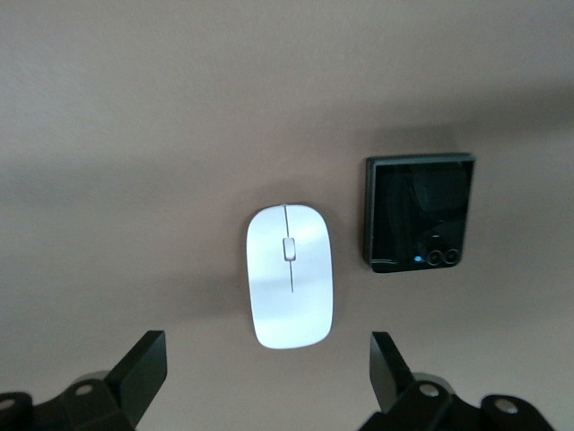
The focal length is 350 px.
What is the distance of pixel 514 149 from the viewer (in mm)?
251

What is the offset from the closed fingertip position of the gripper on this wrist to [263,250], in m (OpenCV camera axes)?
(-0.007, -0.041, 0.066)

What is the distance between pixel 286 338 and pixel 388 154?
0.151 metres

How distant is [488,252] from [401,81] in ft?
0.497

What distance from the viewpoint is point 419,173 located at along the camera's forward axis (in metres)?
0.235

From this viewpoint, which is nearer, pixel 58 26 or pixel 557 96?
pixel 58 26

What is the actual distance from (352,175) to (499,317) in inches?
7.21

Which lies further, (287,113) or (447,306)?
(447,306)

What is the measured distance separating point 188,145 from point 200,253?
0.245 ft

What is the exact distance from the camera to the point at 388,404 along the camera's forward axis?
0.120 metres

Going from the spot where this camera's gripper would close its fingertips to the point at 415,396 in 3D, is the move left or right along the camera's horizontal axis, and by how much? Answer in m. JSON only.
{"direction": "right", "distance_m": 0.048}

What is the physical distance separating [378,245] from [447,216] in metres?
0.053

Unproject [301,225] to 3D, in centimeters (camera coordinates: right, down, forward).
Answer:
(0.8, 0.4, 22.9)

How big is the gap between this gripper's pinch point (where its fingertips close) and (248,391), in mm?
146

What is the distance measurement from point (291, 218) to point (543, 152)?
0.639ft

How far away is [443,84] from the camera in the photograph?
23.2cm

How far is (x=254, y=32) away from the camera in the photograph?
0.686ft

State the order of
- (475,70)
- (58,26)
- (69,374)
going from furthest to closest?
1. (69,374)
2. (475,70)
3. (58,26)

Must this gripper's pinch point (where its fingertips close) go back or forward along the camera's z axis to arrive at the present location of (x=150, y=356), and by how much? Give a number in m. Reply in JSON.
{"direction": "back", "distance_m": 0.030}

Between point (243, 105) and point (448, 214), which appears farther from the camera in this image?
point (448, 214)

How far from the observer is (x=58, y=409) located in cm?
10.0

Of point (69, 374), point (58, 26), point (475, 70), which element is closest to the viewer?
point (58, 26)

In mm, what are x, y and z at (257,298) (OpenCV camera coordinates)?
(-22, 54, 240)

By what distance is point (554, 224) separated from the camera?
0.897 ft

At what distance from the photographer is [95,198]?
0.226 meters

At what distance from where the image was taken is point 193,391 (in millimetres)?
278

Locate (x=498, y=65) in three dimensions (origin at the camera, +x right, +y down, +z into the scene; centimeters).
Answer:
(14.0, -10.4, 23.2)
